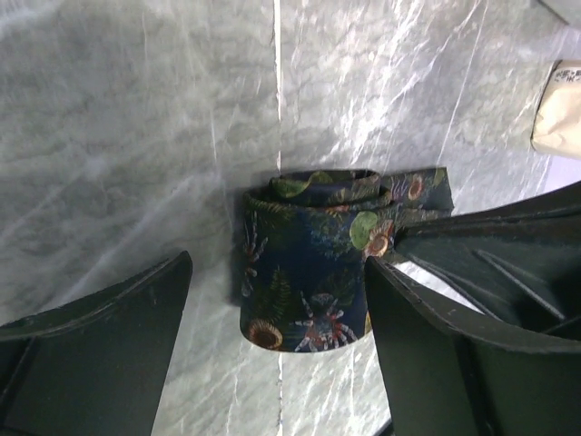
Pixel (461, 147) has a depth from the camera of 31.6 centimeters.
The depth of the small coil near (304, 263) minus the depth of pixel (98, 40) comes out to 2.9 centimeters.
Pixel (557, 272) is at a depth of 15.4 centimeters.
